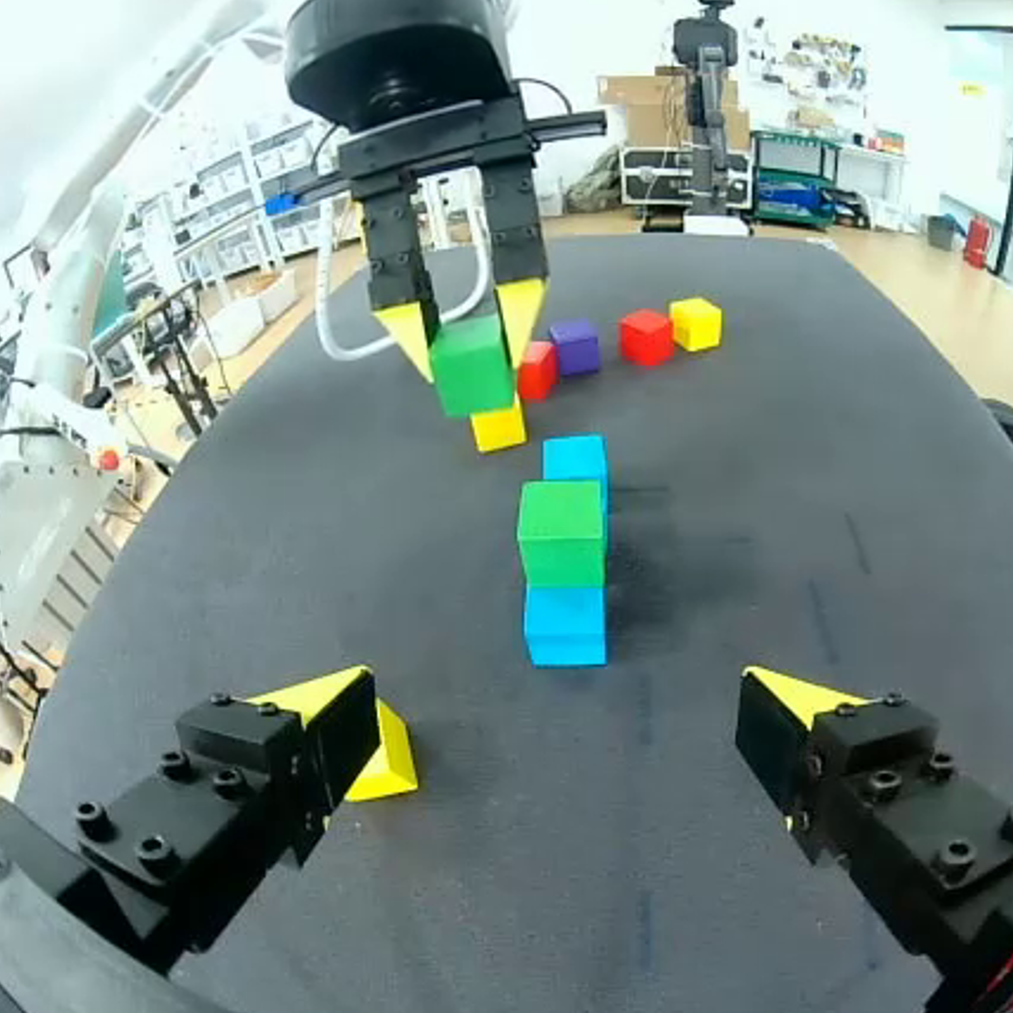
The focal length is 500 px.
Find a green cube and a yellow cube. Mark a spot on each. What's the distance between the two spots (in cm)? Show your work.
Green cube: at (563, 534), depth ≈ 17.4 cm
Yellow cube: at (698, 316), depth ≈ 35.3 cm
Offset in the image plane ≈ 17.9 cm
Depth offset = 35.3 - 17.4 = 17.9 cm
Distance = √(offset in the image plane² + depth offset²) = √(17.9² + 17.9²) = 25.3 cm
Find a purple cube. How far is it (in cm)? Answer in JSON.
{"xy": [572, 338], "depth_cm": 33.9}
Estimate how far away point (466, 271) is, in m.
0.547
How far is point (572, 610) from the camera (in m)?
0.186
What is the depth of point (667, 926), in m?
0.121
